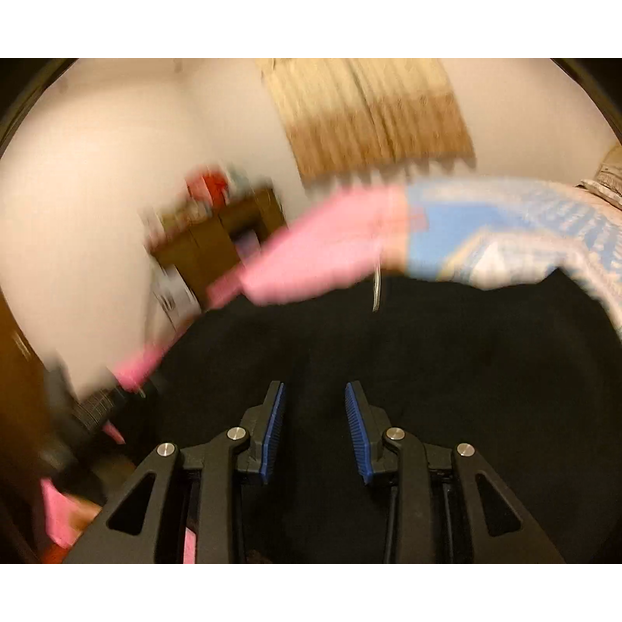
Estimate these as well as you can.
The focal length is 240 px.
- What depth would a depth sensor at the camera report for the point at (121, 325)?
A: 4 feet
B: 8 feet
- A
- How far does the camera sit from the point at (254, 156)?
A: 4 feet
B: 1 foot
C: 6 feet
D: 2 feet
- C
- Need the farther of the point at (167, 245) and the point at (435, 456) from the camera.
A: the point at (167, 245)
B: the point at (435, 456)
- A
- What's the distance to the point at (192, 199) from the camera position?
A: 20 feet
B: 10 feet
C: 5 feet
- C
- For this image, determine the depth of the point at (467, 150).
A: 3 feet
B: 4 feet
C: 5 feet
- B
